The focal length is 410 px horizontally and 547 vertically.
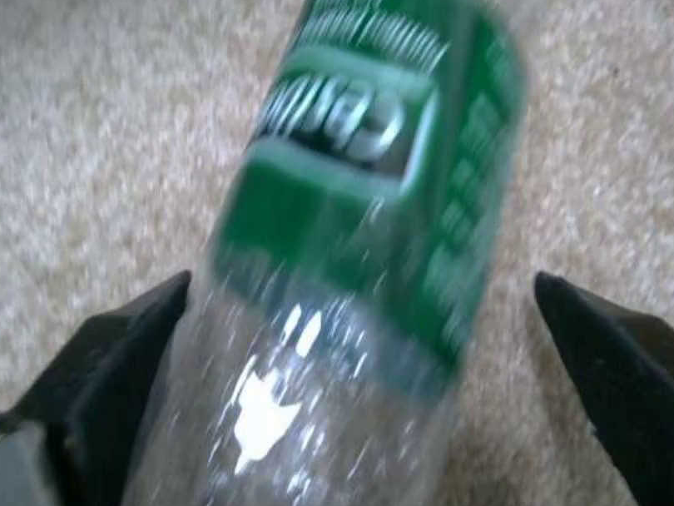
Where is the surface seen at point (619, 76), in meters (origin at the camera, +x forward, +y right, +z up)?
(0.156, 0.107, 0.050)

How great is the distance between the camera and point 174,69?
5.91 inches

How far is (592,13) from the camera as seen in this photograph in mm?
165

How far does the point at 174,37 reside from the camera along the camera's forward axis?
0.153m

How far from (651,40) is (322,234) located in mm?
156

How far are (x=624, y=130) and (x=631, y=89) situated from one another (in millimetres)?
15

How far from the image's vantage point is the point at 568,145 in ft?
0.480

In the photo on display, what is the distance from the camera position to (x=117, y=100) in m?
0.146

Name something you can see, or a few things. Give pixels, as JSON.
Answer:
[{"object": "green label", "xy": [376, 136]}]

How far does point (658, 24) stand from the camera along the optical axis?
165mm

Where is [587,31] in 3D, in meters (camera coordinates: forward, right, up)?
(0.163, 0.099, 0.065)

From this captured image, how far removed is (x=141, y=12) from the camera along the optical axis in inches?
6.08

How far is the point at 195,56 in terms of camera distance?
0.500ft
